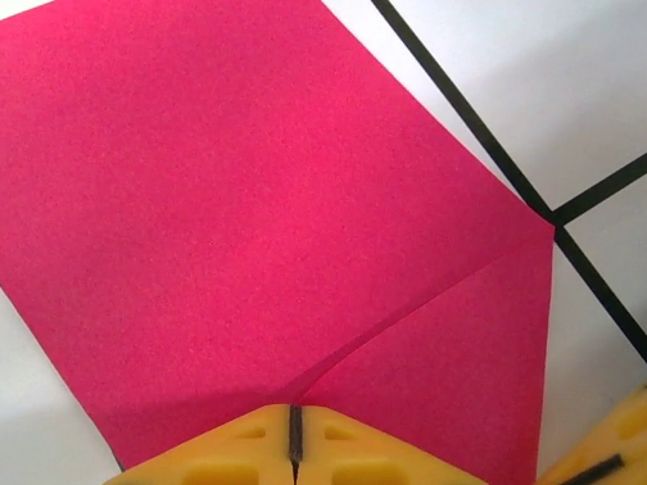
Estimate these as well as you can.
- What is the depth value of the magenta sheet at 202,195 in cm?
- 10.8 cm from the camera.
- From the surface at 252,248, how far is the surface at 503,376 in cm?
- I'd say 5.7 cm.
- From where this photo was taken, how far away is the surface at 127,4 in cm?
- The surface at 127,4 sits about 11.9 cm away.
